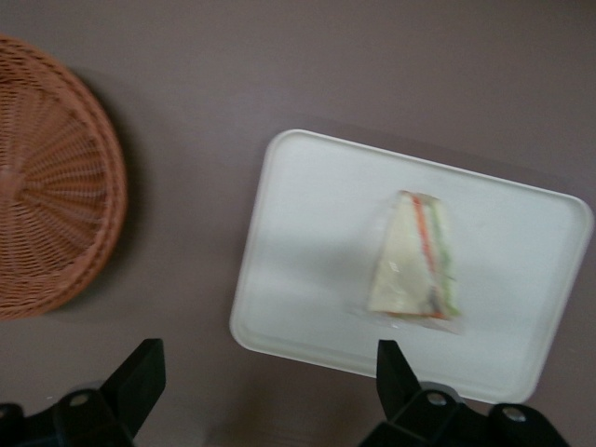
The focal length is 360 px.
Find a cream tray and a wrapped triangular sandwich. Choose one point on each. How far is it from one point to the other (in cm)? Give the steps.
Cream tray: pixel (307, 242), depth ≈ 41.9 cm
Wrapped triangular sandwich: pixel (415, 261), depth ≈ 42.0 cm
Gap across the image ≈ 12.8 cm
Depth gap = 42.0 − 41.9 = 0.1 cm
Straight-line distance = √(gap across the image² + depth gap²) = √(12.8² + 0.1²) = 12.8 cm
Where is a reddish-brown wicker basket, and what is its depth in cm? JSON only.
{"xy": [47, 176], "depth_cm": 40.3}
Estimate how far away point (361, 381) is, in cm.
44.5
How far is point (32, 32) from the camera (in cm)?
39.2
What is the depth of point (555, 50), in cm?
38.8
